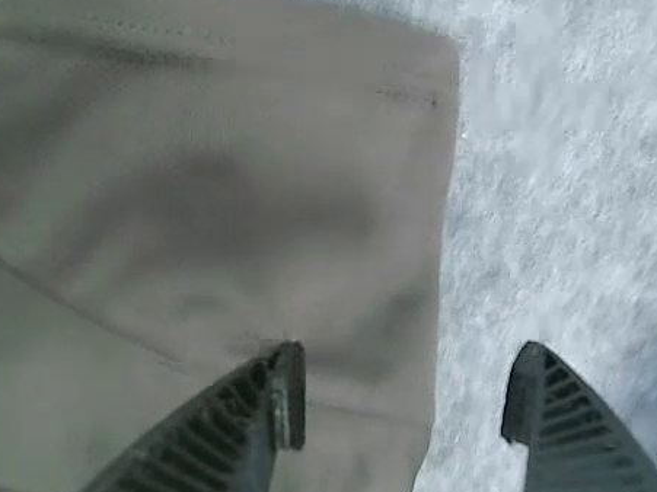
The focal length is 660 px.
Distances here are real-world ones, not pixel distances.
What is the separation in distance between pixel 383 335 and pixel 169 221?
0.208 feet

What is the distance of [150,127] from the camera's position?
17.0cm

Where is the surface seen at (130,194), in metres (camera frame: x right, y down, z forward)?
(-0.050, -0.013, 0.171)

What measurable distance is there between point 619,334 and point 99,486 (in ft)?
0.51

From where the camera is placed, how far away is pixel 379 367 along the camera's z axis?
17.6 cm

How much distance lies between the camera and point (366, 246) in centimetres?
17.5

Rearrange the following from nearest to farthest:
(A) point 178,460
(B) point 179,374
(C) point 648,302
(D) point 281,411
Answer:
(A) point 178,460 → (D) point 281,411 → (B) point 179,374 → (C) point 648,302

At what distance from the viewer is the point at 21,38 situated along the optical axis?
0.17 metres

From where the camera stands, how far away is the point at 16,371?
0.16m

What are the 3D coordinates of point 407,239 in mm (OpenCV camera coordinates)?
(21, -2, 177)

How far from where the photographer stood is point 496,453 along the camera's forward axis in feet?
0.64

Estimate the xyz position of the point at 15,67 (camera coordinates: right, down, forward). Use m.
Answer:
(-0.077, -0.044, 0.168)

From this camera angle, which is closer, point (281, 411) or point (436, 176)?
point (281, 411)

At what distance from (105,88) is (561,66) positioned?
0.398ft

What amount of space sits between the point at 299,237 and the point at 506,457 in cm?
9.1

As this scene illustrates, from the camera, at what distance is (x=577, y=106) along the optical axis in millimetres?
183

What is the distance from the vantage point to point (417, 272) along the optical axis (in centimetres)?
17.9

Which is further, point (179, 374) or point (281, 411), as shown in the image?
point (179, 374)

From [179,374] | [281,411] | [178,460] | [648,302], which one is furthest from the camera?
[648,302]

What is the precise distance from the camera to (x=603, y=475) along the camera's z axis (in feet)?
0.29

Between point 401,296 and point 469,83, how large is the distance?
0.06 metres

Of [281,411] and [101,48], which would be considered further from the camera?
[101,48]

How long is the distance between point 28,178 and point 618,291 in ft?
0.54
